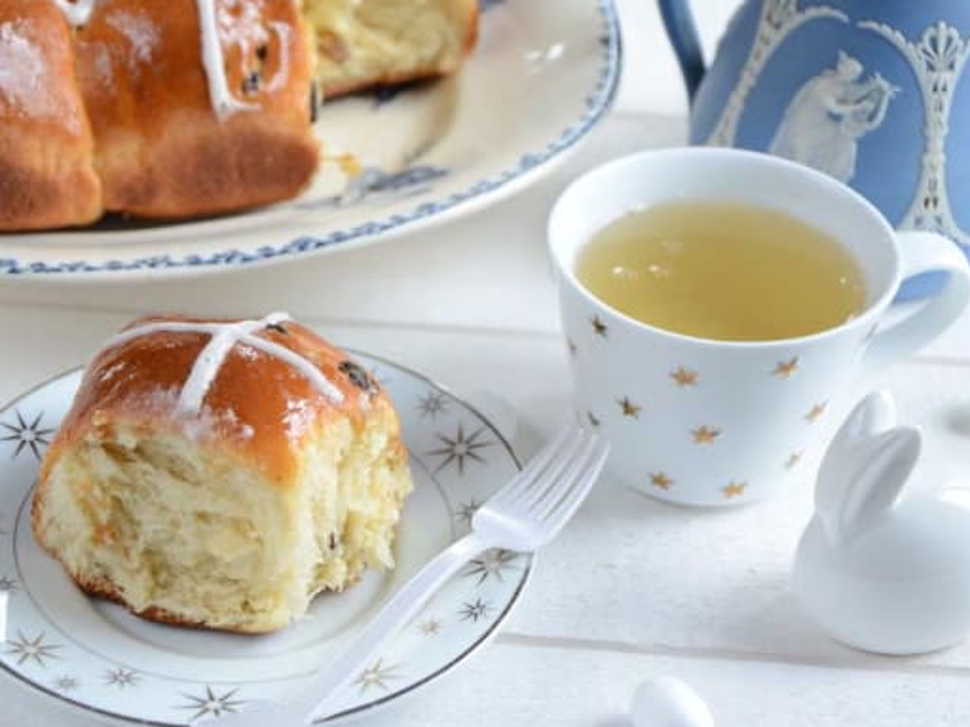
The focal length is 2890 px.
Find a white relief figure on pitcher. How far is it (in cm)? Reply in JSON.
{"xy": [832, 118], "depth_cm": 82.3}
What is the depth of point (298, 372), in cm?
72.5
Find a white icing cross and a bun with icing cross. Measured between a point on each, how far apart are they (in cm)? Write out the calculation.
White icing cross: at (223, 350), depth ≈ 72.4 cm
Bun with icing cross: at (223, 473), depth ≈ 70.6 cm
Offset in the image plane ≈ 3.0 cm
Depth offset = 72.4 − 70.6 = 1.8 cm
Straight-line distance = √(offset in the image plane² + depth offset²) = √(3.0² + 1.8²) = 3.5 cm
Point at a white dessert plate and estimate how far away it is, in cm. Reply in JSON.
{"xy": [188, 657], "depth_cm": 70.5}
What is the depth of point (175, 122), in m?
0.860
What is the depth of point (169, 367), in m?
0.720
